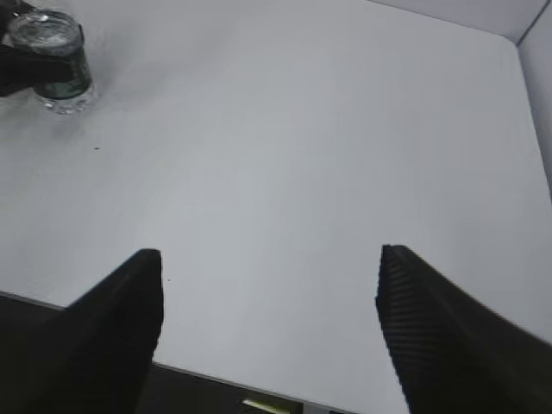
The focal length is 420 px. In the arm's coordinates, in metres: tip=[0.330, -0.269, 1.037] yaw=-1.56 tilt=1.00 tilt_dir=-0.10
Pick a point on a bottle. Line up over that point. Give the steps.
Bottle: at (78, 76)
Where the gripper would land: (212, 400)
Error right in the picture: about -0.155 m
Error up in the picture: about 0.289 m
Picture right, in the arm's axes = (cos(yaw), sin(yaw)) = (cos(-1.56), sin(-1.56)) = (0.011, -1.000)
Picture up, in the arm's axes = (-sin(yaw), cos(yaw)) = (1.000, 0.011)
Move = error right * picture right + error up * picture up = -0.155 * (0.011, -1.000) + 0.289 * (1.000, 0.011) = (0.287, 0.158) m
New position = tip + move = (0.330, -0.269) + (0.287, 0.158) = (0.617, -0.111) m
Distance to move = sqrt(0.287^2 + 0.158^2) = 0.328 m
Lined up already (within 0.02 m)? 0.328 >= 0.02, so no
